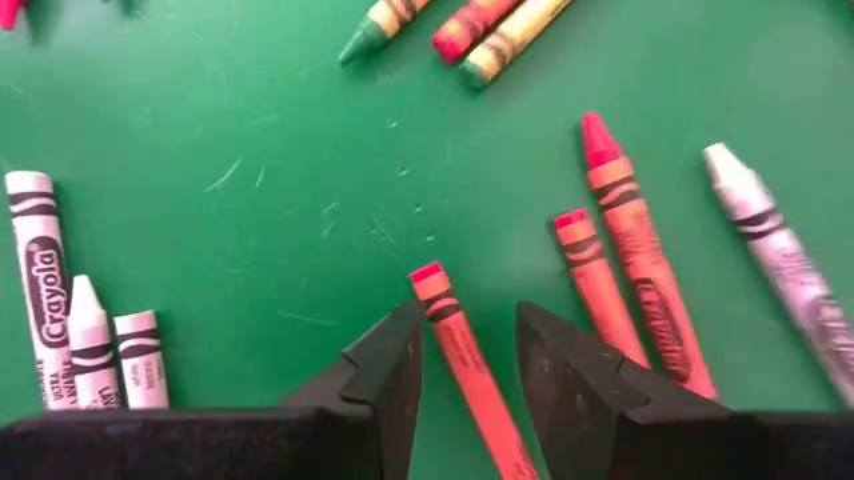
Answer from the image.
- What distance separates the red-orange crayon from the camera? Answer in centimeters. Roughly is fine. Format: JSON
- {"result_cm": 11}
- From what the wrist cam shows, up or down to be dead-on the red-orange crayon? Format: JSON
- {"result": "down"}
